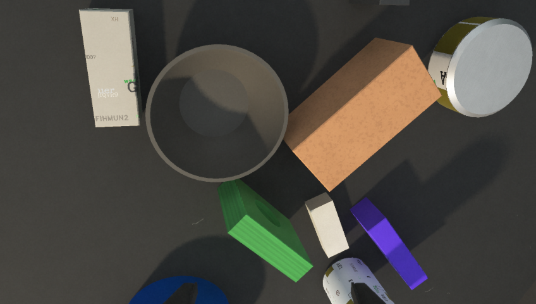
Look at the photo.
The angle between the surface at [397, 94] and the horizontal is 0 degrees.
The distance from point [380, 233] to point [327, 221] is 5 centimetres.
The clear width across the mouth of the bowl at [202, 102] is 10 centimetres.
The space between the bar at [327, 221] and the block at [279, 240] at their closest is 2 centimetres.
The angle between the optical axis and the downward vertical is 26 degrees.
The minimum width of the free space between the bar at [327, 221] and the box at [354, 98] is 4 centimetres.
